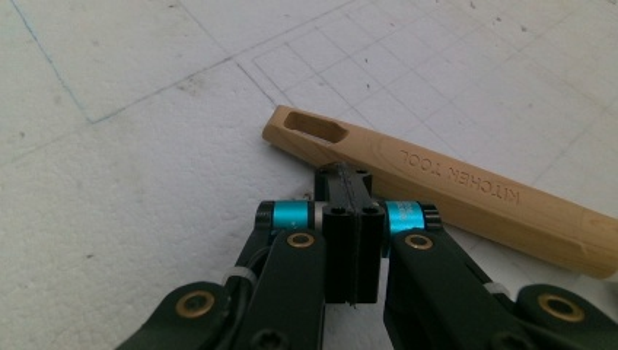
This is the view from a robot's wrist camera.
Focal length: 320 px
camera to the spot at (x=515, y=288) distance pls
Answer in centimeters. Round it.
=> The depth is 10 centimeters.
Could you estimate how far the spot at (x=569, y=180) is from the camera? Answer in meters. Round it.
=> 0.12 meters from the camera.
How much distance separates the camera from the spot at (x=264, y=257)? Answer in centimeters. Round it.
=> That's 7 centimeters.
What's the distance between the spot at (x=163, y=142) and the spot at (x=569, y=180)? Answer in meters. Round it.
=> About 0.16 meters apart.
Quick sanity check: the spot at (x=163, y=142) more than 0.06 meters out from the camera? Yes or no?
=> Yes.
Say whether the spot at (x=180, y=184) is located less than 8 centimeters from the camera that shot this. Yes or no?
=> No.
